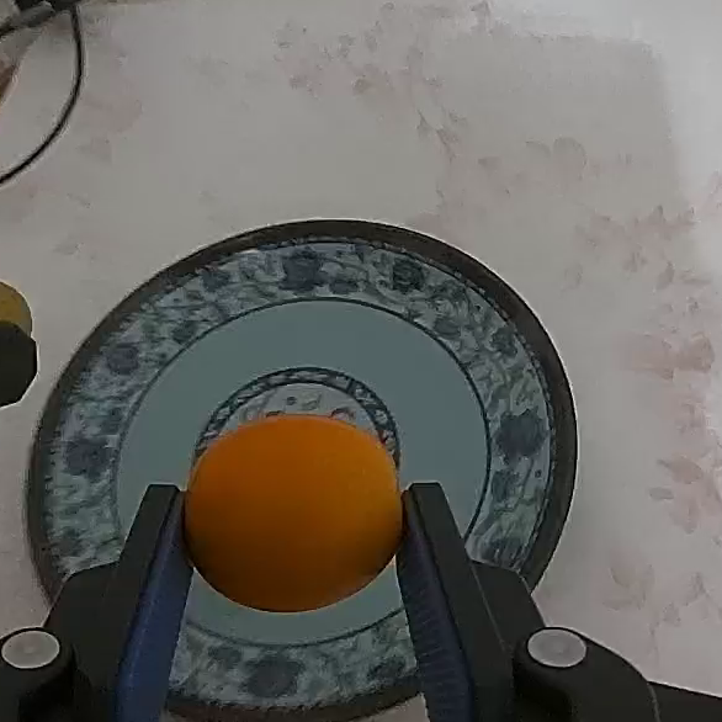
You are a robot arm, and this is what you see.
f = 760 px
Operator: Which has more distance from the camera: the orange at (293, 504) or the blue patterned plate at (375, 325)?
Robot: The blue patterned plate.
Operator: Judging by the image, how wide do you think the orange at (293, 504) is? I need it in metres.
Robot: Approximately 0.033 m.
